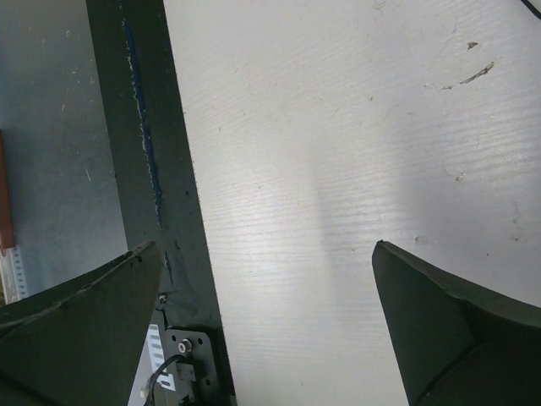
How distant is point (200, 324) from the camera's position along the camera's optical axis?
0.35 m

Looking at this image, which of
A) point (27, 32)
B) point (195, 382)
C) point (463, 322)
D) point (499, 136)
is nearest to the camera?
point (463, 322)

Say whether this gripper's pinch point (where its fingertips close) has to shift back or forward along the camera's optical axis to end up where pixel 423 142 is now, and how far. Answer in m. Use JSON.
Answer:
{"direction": "forward", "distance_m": 0.066}

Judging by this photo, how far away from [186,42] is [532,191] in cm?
28.5

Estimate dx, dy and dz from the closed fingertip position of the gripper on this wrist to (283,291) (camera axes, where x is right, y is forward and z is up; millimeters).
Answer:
(11, 138, -51)

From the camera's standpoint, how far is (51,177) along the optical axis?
0.51m

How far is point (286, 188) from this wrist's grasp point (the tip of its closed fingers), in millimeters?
131

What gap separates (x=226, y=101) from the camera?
0.30 meters

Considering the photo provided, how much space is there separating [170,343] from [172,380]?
0.04 m

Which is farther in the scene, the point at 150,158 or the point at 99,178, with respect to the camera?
the point at 99,178

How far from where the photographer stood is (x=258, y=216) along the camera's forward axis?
296 millimetres

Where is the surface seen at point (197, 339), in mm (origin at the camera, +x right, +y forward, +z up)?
(-72, 356, -134)

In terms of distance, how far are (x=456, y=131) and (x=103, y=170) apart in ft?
1.22

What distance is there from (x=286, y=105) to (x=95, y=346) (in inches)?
8.41

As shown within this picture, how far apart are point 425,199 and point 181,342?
0.28 meters

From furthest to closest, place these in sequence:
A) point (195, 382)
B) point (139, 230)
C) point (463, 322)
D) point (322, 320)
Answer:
point (139, 230) > point (195, 382) > point (322, 320) > point (463, 322)

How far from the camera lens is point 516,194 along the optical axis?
0.624 feet

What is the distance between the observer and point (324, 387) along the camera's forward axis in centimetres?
27.4

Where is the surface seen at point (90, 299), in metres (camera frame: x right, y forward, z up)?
(-0.046, 0.091, -0.024)

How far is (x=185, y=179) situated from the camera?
34.4 cm

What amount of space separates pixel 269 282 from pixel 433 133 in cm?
16.5

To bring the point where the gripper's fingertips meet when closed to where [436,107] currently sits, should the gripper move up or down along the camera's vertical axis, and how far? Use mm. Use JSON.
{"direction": "up", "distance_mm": 74}

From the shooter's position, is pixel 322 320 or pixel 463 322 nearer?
pixel 463 322

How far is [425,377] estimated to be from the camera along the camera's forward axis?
10.1 cm

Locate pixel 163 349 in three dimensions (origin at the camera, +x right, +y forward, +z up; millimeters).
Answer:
(-116, 391, -158)

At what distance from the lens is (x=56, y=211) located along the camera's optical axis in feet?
1.67

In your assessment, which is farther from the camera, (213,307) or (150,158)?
(150,158)
